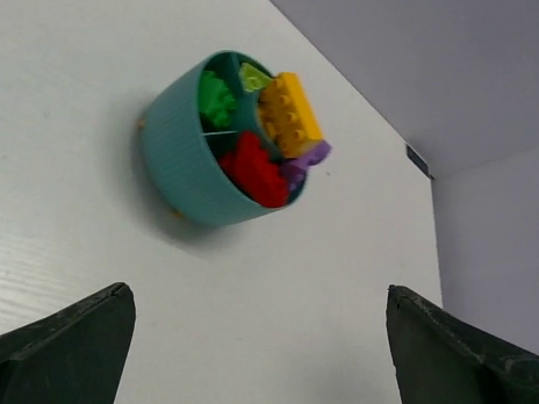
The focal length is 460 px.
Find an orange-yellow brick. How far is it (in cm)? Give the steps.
Position in the image: (289, 123)
Opposite edges: (272, 82), (303, 152)
Size in the image = √((303 − 272)² + (152 − 82)²) = 77 px
Real size ≈ 6.3 cm
Distance from the camera = focal length × real size ÷ size in the image = 460 × 6.3 ÷ 77 = 37.6 cm
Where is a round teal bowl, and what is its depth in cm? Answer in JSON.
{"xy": [179, 151], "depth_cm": 36.6}
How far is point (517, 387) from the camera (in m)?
0.069
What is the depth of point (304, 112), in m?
0.374
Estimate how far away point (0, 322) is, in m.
0.303
